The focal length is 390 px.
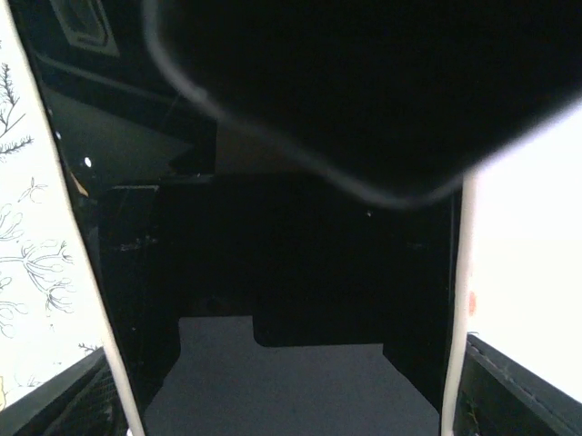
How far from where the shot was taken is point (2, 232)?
0.157 meters

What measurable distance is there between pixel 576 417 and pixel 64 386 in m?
0.084

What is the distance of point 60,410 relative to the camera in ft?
0.211

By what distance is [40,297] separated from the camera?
164 mm

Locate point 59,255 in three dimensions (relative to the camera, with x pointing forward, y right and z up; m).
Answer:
(0.170, -0.103, -0.017)

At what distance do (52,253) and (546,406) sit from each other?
0.180m

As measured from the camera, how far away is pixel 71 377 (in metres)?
0.070

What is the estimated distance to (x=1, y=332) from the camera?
15.5cm

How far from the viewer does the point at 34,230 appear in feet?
0.539

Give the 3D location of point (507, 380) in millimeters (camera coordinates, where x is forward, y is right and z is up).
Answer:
(71, 39, -30)

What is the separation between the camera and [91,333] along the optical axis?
176 mm

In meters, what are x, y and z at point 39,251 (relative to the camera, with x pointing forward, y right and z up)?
(0.165, -0.108, -0.014)

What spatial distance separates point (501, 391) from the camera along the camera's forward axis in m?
0.072

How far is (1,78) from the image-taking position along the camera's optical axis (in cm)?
16.1
